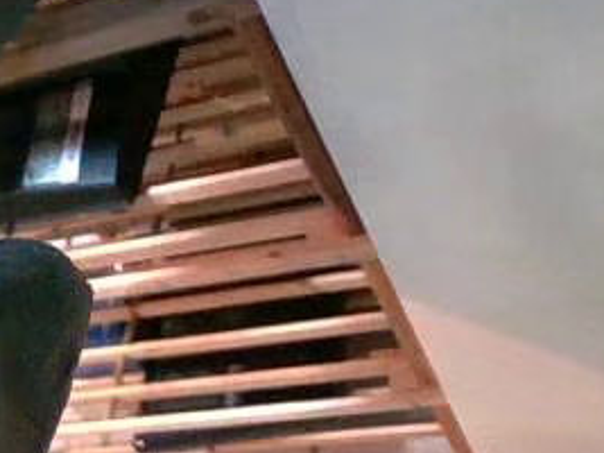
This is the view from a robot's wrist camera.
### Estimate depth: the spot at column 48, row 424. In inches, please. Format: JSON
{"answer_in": 3.8}

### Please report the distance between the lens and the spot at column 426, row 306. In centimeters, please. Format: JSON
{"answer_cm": 50.8}

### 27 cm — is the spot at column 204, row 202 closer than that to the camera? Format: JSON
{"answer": false}

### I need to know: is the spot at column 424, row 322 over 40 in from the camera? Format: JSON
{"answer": false}

